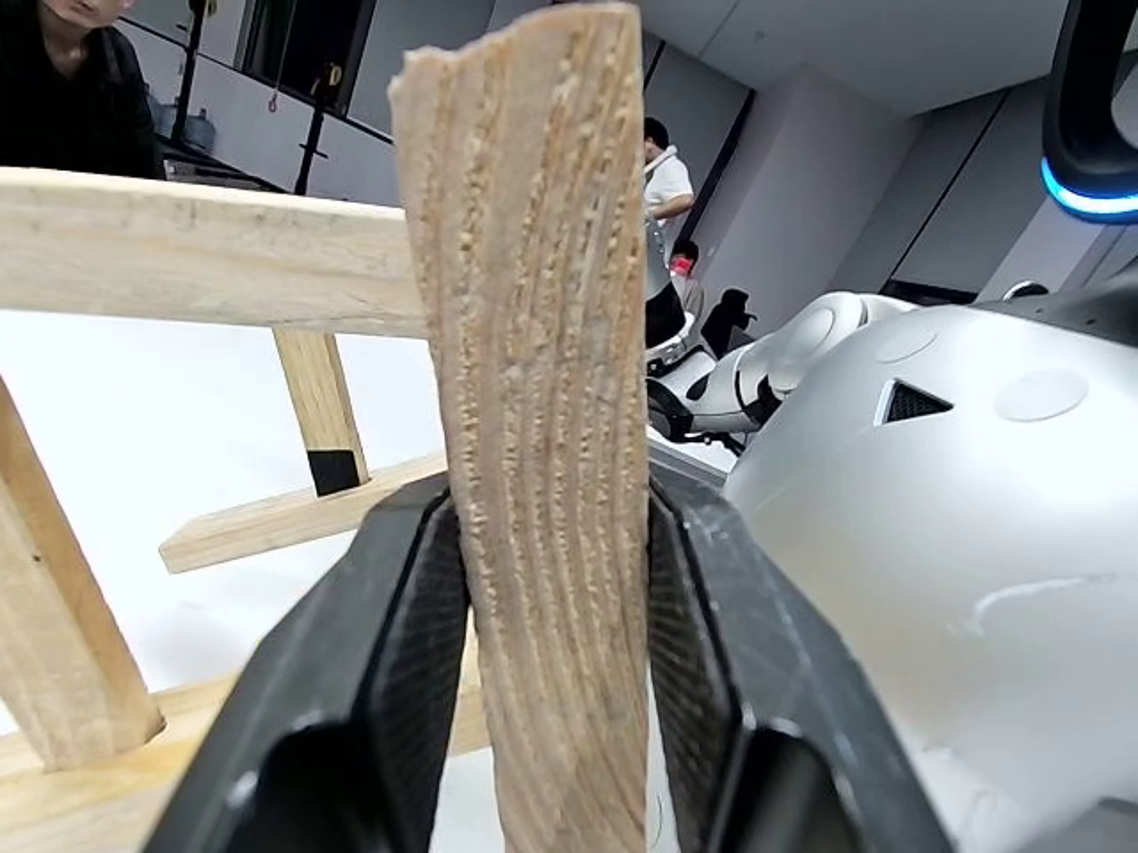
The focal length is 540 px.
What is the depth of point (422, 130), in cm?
6.7
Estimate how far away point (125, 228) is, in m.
0.105
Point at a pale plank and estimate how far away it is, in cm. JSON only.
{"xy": [93, 244], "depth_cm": 10.6}
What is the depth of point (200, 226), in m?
0.109
